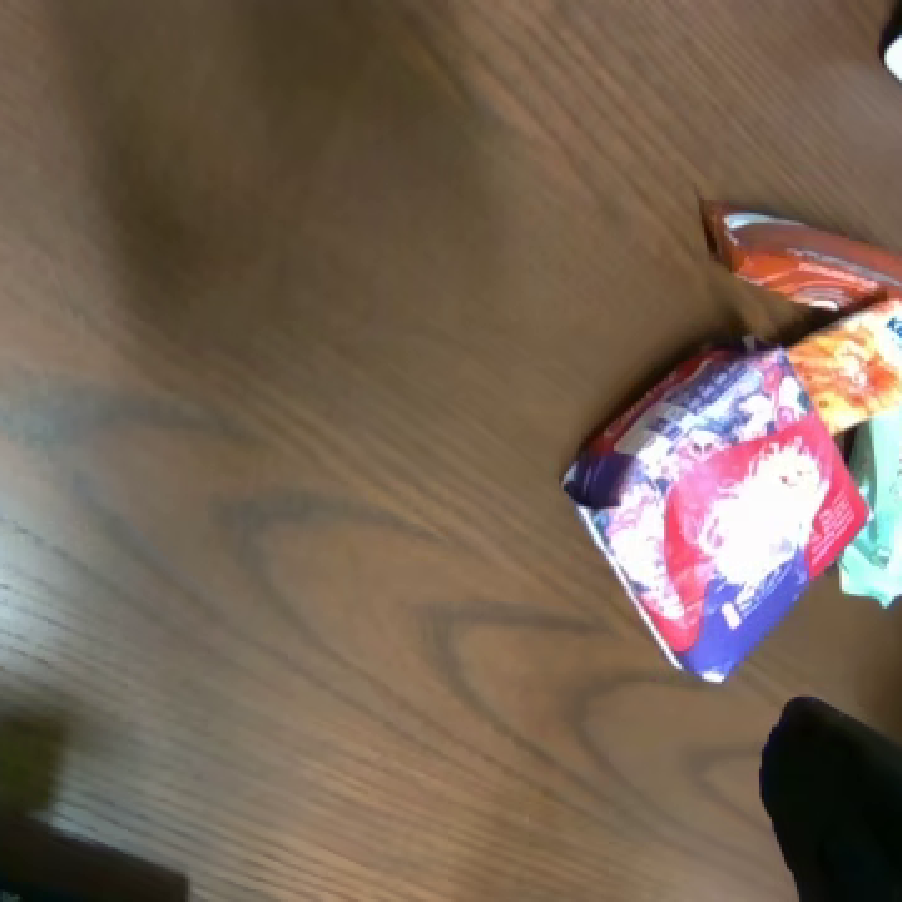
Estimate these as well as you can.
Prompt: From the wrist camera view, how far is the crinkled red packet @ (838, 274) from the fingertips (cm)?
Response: 42.5

